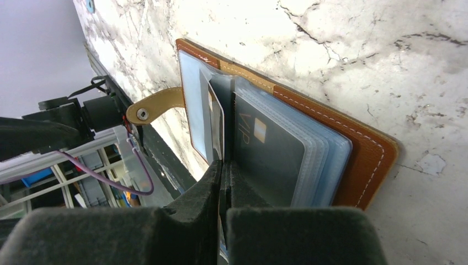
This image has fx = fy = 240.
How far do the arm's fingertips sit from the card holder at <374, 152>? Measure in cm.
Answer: roughly 8.7 centimetres
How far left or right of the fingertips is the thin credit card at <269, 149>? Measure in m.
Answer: 0.022 metres to the right to line up with the thin credit card at <269, 149>.
